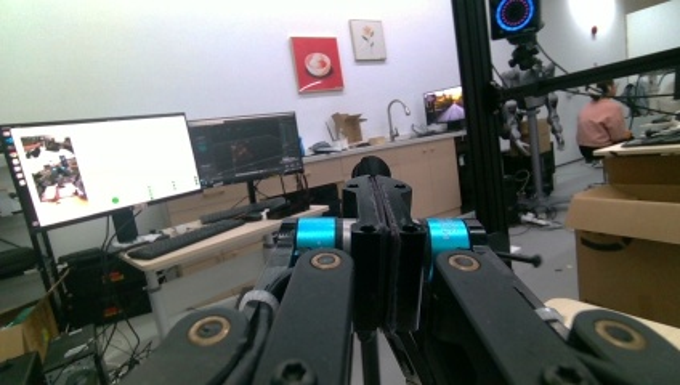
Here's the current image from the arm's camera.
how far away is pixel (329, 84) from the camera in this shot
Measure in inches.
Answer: Depth: 132.0 in.
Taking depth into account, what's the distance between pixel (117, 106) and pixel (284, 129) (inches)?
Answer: Somewhere around 58.3 in.
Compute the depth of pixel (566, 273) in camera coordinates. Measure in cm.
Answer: That's 195.4 cm.
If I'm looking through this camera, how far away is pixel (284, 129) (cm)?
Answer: 177.4 cm, roughly.
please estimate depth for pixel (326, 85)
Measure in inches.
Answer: Close to 131.2 in.
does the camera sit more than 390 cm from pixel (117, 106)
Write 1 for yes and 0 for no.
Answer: 0
